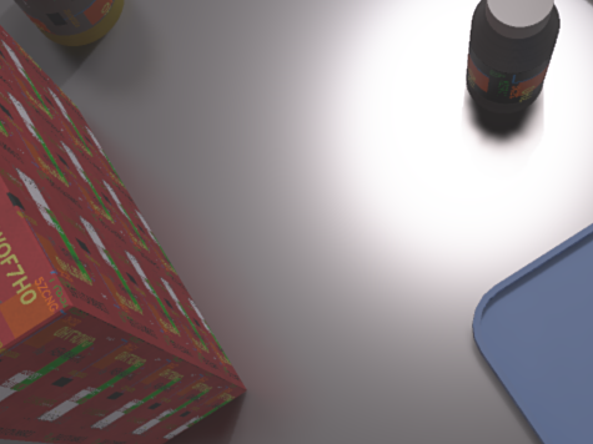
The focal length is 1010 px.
[request] Of the box near x=4, y=242 and the bottle near x=512, y=40, which is a longer way from the camera?
[reply] bottle
[request] Along the viewing direction, how far away is point x=107, y=297? Use centimeters. Leave out the unit.
[reply] 32.2
[request] distance from the bottle near x=512, y=40 to the box near x=4, y=242? Use centimeters. Leave out the unit.
[reply] 28.6
[request] At what distance from the camera does point x=385, y=430 appear? Use centimeters. Leave out the unit.
[reply] 52.0
[request] does point x=524, y=20 sit further than 30 centimeters away from the lens
Reply YES or NO.
[reply] YES
[request] how far point x=455, y=328 from point x=524, y=20
Use centimeters. Leave out the unit.
[reply] 16.2
[request] Between point x=54, y=101 and point x=19, y=398, which is at greater depth?
[reply] point x=54, y=101
[request] Camera distance of point x=366, y=95? Use centimeters. Leave out the unit.
[reply] 56.6
